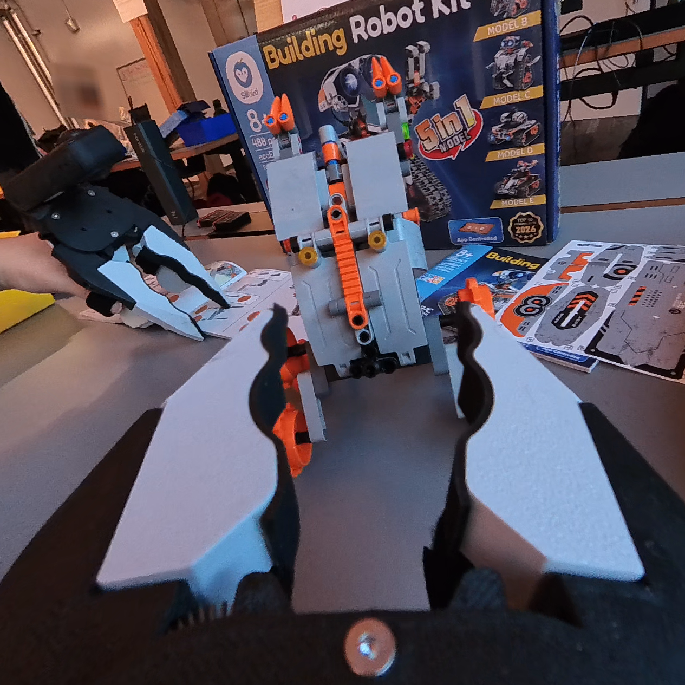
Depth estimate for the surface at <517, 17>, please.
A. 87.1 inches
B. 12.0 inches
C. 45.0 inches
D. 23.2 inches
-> B.
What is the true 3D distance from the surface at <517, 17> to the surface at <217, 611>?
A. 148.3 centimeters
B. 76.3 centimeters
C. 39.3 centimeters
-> C.
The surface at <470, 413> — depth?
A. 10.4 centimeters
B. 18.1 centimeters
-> A.
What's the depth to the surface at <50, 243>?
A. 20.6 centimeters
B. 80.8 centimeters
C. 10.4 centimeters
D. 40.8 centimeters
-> D.
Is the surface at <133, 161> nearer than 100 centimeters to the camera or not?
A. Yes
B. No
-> B.
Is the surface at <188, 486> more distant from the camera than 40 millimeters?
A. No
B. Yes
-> B.
